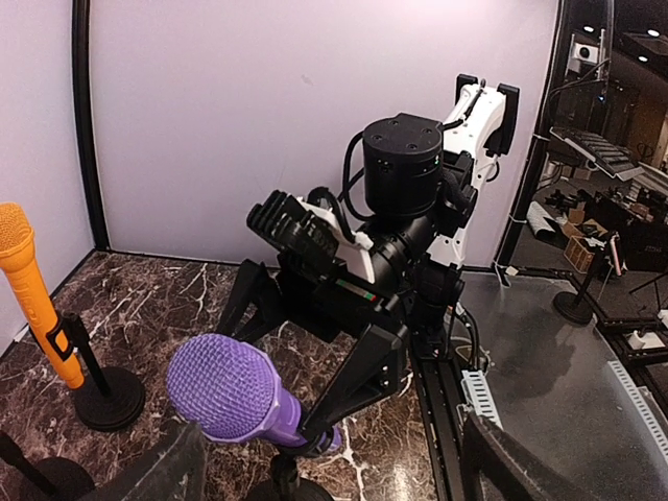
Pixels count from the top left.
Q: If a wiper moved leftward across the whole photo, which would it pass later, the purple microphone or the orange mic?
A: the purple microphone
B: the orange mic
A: B
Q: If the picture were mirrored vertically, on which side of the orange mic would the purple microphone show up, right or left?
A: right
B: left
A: A
